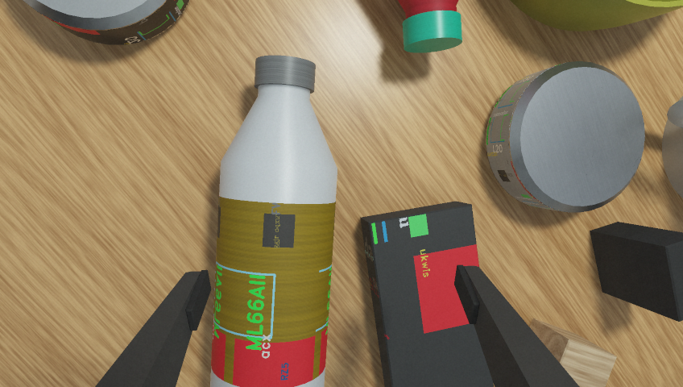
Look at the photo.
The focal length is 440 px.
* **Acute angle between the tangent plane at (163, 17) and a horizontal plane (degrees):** 90
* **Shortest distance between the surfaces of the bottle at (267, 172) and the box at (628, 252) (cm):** 17.4
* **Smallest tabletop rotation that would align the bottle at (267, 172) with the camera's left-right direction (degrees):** 86
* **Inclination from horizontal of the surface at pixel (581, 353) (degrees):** 0
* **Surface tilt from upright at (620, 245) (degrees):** 0
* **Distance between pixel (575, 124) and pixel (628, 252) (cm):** 8.5
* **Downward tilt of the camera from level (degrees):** 80
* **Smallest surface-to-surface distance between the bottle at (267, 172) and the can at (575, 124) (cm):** 9.7
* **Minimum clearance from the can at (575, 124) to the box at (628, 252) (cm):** 2.5
